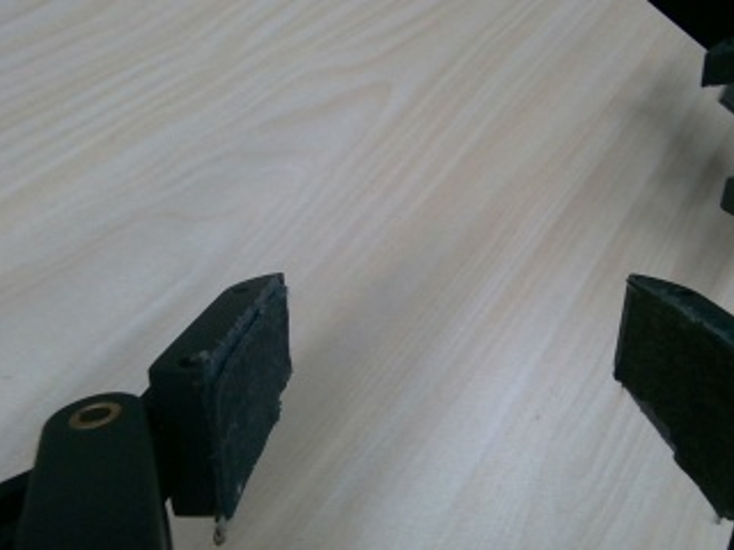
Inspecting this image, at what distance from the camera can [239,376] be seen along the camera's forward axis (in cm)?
7.7

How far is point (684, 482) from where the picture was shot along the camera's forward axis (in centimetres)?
19.3

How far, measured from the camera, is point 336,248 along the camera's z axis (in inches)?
7.83

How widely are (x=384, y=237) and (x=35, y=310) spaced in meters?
0.122

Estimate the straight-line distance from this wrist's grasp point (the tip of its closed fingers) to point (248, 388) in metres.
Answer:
0.050

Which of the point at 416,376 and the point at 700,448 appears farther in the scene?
the point at 416,376

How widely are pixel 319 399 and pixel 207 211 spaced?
0.270 ft

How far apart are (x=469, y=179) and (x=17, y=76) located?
183mm

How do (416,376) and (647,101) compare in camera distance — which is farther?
(647,101)

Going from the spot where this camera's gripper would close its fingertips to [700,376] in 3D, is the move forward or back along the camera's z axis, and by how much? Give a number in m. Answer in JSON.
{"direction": "back", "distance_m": 0.040}

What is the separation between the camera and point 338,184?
0.211 metres

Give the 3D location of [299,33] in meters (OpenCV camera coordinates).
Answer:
(-0.032, -0.115, 0.240)

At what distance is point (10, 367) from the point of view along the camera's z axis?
15.9cm

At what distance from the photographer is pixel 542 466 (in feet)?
0.597

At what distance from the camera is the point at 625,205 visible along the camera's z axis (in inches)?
9.65

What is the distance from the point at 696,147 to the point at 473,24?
14.9 centimetres

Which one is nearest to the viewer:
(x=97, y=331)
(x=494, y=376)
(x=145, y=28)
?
(x=97, y=331)

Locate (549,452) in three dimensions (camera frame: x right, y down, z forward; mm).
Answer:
(70, 68, 185)

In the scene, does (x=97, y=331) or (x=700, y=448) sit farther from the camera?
(x=97, y=331)

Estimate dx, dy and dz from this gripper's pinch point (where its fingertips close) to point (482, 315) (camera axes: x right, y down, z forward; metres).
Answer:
(0.028, 0.009, 0.089)

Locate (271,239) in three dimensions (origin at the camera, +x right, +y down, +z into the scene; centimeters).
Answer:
(-3.6, -1.4, 19.5)

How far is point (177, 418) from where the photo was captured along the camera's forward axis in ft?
0.227

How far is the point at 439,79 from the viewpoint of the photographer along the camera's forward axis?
0.250 metres

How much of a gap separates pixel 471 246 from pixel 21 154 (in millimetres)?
172

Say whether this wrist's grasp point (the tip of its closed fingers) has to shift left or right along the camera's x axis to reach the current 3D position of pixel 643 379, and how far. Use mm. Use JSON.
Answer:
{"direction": "right", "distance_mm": 32}

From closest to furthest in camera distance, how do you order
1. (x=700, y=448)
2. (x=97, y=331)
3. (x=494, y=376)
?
(x=700, y=448), (x=97, y=331), (x=494, y=376)

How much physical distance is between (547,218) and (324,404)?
13.4 cm
